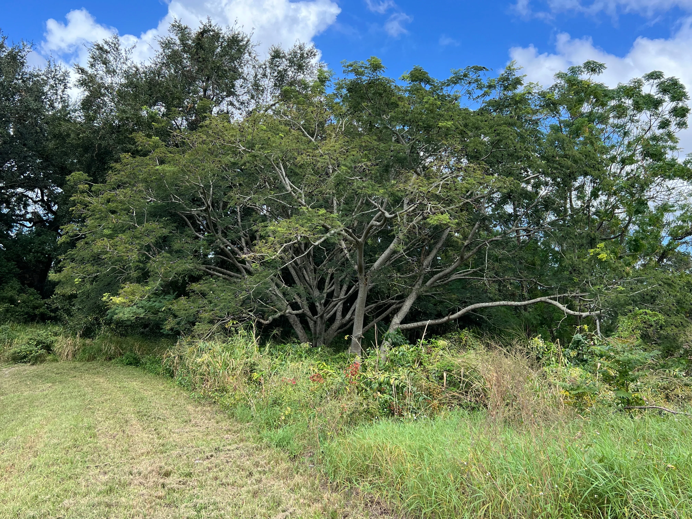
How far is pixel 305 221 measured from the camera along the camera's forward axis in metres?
8.37

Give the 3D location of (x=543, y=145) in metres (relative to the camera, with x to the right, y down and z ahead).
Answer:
(4.95, -2.87, 10.11)

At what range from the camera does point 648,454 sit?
2.53 m

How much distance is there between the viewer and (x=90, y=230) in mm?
11016

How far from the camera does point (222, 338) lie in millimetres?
8734

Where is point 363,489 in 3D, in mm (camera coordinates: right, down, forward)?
(136, 1838, 3215)

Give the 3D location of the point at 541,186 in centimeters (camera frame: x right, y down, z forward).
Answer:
(515, -192, 1062)

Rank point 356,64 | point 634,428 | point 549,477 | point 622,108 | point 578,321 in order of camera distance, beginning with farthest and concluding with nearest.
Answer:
point 622,108 → point 578,321 → point 356,64 → point 634,428 → point 549,477

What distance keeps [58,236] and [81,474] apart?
17.7 m

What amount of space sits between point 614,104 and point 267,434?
15.6 metres

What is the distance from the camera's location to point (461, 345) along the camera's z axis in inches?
321

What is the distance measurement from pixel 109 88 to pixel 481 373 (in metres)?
17.5

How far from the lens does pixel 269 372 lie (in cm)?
628

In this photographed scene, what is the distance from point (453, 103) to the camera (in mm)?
10156

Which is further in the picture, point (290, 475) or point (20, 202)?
point (20, 202)

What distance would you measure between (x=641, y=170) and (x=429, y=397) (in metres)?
12.7

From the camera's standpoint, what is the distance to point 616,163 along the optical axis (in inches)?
528

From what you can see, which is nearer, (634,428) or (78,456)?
(634,428)

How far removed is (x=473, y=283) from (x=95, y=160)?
14.7 metres

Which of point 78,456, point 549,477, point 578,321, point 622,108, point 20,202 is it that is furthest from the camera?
point 20,202

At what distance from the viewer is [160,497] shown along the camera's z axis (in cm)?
325

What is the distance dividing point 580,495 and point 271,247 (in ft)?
22.7

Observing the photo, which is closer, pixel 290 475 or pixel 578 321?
pixel 290 475
